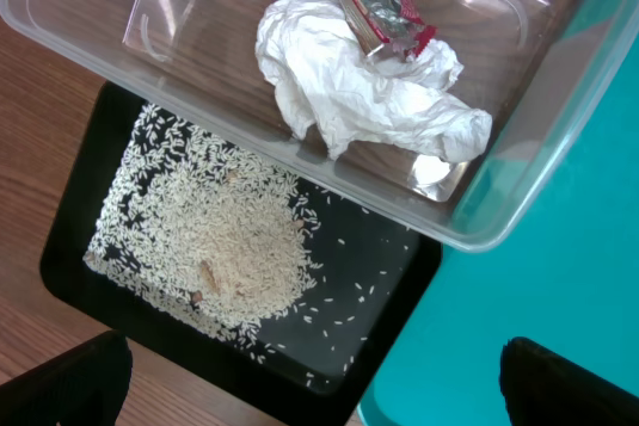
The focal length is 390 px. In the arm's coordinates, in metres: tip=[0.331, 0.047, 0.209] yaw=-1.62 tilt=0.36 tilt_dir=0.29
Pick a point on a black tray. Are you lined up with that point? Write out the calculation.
Black tray: pixel (318, 406)
Where the gripper would land: (350, 226)
Offset right in the image: about -0.023 m
Offset up in the image: about -0.151 m
Image right, in the arm's axes = (cos(yaw), sin(yaw)) = (cos(-1.62), sin(-1.62)) = (-0.049, -0.999)
Image up, in the arm's axes = (-sin(yaw), cos(yaw)) = (0.999, -0.049)
Move = offset right * image right + offset up * image up = -0.023 * (-0.049, -0.999) + (-0.151) * (0.999, -0.049) = (-0.150, 0.030) m
Goal = tip + move = (0.331, 0.047) + (-0.150, 0.030) = (0.181, 0.077) m
Length of the move = sqrt((-0.150)^2 + 0.030^2) = 0.153 m
Lined up (within 0.02 m)? 0.153 >= 0.02, so no
